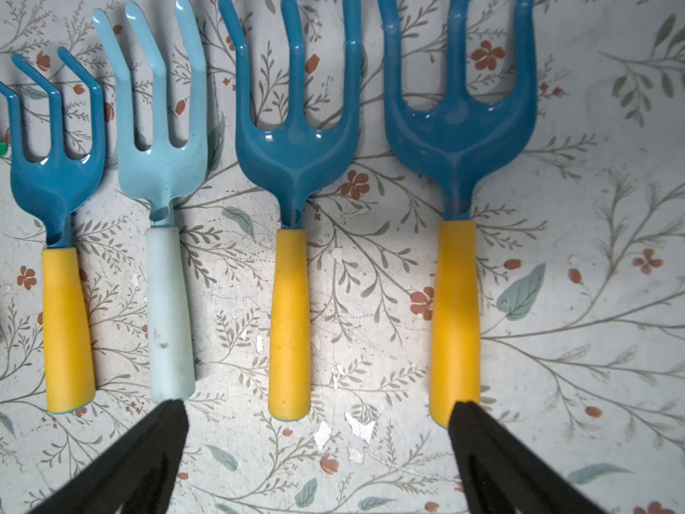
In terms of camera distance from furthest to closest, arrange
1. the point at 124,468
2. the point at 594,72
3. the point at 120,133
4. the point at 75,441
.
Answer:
1. the point at 75,441
2. the point at 120,133
3. the point at 594,72
4. the point at 124,468

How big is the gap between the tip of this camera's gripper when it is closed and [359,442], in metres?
0.113

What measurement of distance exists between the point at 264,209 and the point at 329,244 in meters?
0.046

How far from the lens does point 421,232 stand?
17.1cm

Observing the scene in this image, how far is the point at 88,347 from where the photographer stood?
193mm

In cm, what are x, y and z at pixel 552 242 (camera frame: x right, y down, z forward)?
(11.4, -0.8, 16.6)

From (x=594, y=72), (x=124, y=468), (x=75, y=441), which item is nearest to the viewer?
(x=124, y=468)

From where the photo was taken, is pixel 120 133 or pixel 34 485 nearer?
pixel 120 133

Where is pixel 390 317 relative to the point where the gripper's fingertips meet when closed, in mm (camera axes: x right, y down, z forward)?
(35, -15, 82)

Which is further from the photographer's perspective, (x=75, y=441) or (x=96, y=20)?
(x=75, y=441)

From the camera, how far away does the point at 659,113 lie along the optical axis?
155 millimetres

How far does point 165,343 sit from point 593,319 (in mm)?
244

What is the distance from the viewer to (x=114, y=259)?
7.57 inches

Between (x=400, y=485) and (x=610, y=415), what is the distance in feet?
0.411

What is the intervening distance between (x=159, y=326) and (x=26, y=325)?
0.135 m

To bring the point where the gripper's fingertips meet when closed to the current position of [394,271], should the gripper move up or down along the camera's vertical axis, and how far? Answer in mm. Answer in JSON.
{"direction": "up", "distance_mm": 41}

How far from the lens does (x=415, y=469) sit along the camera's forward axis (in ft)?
0.614

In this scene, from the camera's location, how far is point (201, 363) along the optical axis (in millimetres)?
193

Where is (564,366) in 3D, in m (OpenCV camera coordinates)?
(0.124, 0.057, 0.172)

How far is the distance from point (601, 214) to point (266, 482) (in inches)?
9.99

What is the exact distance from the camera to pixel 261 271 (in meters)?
0.183

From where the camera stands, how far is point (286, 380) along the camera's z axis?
0.537ft

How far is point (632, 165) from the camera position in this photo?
0.520ft

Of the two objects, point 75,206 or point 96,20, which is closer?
point 96,20

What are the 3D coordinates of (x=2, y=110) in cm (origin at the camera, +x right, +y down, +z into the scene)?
(-24.5, -9.8, 18.9)

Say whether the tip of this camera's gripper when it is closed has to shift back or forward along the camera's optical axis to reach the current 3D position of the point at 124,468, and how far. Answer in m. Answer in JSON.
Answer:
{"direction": "back", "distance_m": 0.032}
